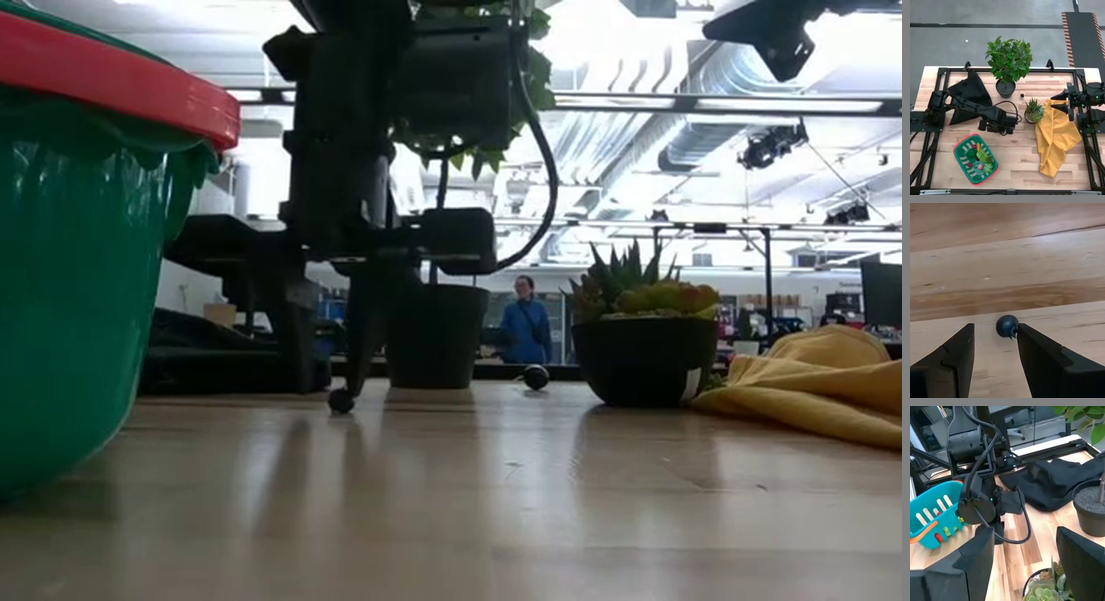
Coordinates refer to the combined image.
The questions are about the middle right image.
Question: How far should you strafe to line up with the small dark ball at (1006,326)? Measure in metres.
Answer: 0.005 meters right

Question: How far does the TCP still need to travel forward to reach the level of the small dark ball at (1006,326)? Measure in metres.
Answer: 0.005 meters

